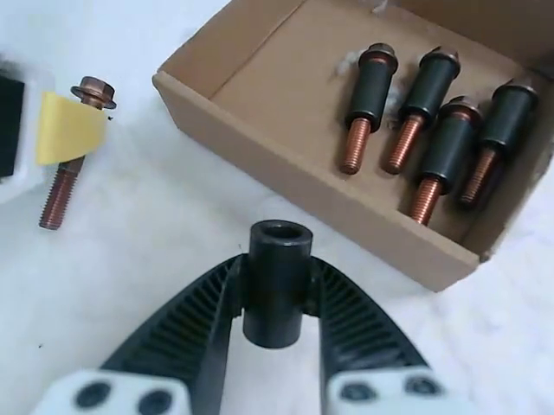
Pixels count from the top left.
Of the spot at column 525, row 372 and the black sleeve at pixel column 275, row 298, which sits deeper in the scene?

the spot at column 525, row 372

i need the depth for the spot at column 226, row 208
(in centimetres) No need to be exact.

19 cm

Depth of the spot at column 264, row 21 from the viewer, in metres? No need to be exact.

0.22 m

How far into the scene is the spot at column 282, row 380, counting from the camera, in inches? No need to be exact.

6 in

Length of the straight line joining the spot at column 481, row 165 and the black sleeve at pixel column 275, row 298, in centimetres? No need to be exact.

12 cm

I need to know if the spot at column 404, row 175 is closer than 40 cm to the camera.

yes

